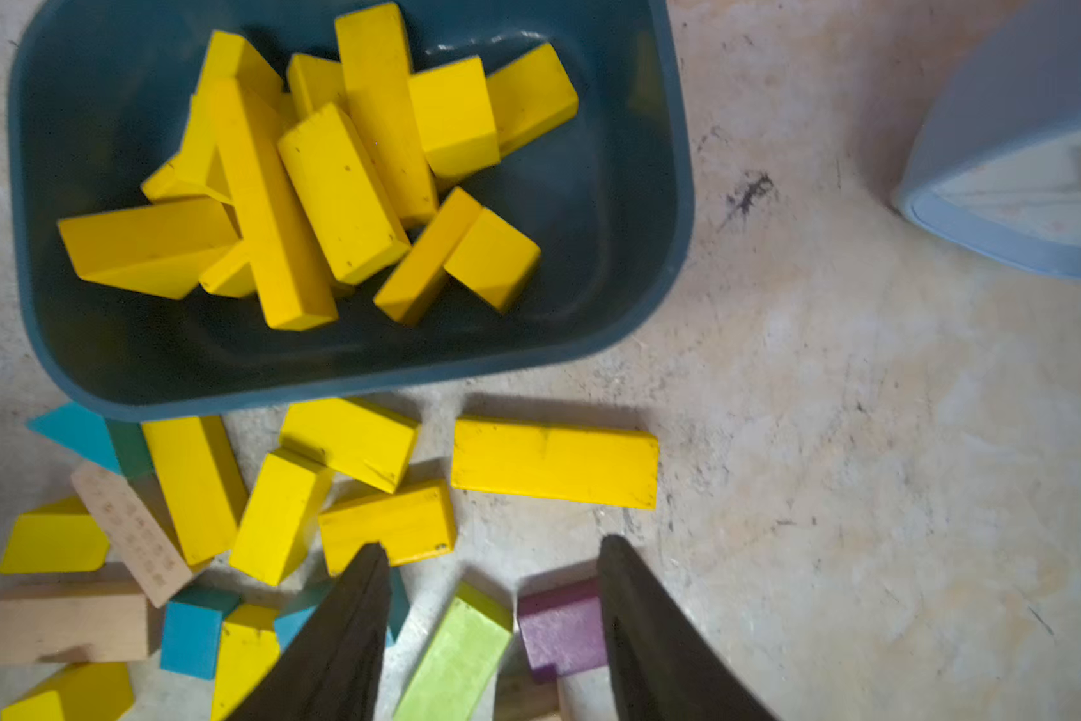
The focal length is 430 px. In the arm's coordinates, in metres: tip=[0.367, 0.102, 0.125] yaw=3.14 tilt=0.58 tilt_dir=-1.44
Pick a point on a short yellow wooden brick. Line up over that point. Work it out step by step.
Short yellow wooden brick: pixel (277, 528)
Going straight down, the gripper lands at: (510, 480)
Offset right in the picture ~ -0.103 m
Offset up in the picture ~ -0.020 m
Picture right, in the arm's axes = (cos(yaw), sin(yaw)) = (cos(3.14), sin(3.14)) = (-1.000, 0.002)
Picture up, in the arm's axes = (-sin(yaw), cos(yaw)) = (-0.002, -1.000)
Move = offset right * picture right + offset up * picture up = -0.103 * (-1.000, 0.002) + (-0.020) * (-0.002, -1.000) = (0.103, 0.020) m
Goal = tip + move = (0.367, 0.102) + (0.103, 0.020) = (0.470, 0.122) m
Length of the move = sqrt(0.103**2 + 0.020**2) = 0.105 m
Lined up already (within 0.02 m)? 0.105 >= 0.02, so no
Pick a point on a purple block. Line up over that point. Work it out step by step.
Purple block: pixel (559, 616)
Going straight down, the gripper lands at: (510, 480)
Offset right in the picture ~ 0.021 m
Offset up in the picture ~ -0.054 m
Picture right, in the arm's axes = (cos(yaw), sin(yaw)) = (cos(3.14), sin(3.14)) = (-1.000, 0.002)
Picture up, in the arm's axes = (-sin(yaw), cos(yaw)) = (-0.002, -1.000)
Move = offset right * picture right + offset up * picture up = 0.021 * (-1.000, 0.002) + (-0.054) * (-0.002, -1.000) = (-0.021, 0.054) m
Goal = tip + move = (0.367, 0.102) + (-0.021, 0.054) = (0.346, 0.156) m
Length of the move = sqrt((-0.021)**2 + 0.054**2) = 0.058 m
Lined up already (within 0.02 m)? 0.058 >= 0.02, so no
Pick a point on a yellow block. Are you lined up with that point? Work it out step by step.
Yellow block: pixel (512, 456)
Going straight down, the gripper lands at: (510, 480)
Offset right in the picture ~ 0.001 m
Offset up in the picture ~ 0.010 m
Picture right, in the arm's axes = (cos(yaw), sin(yaw)) = (cos(3.14), sin(3.14)) = (-1.000, 0.002)
Picture up, in the arm's axes = (-sin(yaw), cos(yaw)) = (-0.002, -1.000)
Move = offset right * picture right + offset up * picture up = 0.001 * (-1.000, 0.002) + 0.010 * (-0.002, -1.000) = (-0.001, -0.010) m
Goal = tip + move = (0.367, 0.102) + (-0.001, -0.010) = (0.366, 0.092) m
Length of the move = sqrt((-0.001)**2 + (-0.010)**2) = 0.010 m
Lined up (within 0.02 m)? 0.010 < 0.02, so yes
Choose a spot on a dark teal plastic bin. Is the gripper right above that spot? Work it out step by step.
Dark teal plastic bin: pixel (146, 357)
Going straight down, the gripper lands at: (510, 480)
Offset right in the picture ~ -0.157 m
Offset up in the picture ~ 0.050 m
Picture right, in the arm's axes = (cos(yaw), sin(yaw)) = (cos(3.14), sin(3.14)) = (-1.000, 0.002)
Picture up, in the arm's axes = (-sin(yaw), cos(yaw)) = (-0.002, -1.000)
Move = offset right * picture right + offset up * picture up = -0.157 * (-1.000, 0.002) + 0.050 * (-0.002, -1.000) = (0.157, -0.050) m
Goal = tip + move = (0.367, 0.102) + (0.157, -0.050) = (0.524, 0.052) m
Length of the move = sqrt(0.157**2 + (-0.050)**2) = 0.165 m
Lined up (within 0.02 m)? 0.165 >= 0.02, so no
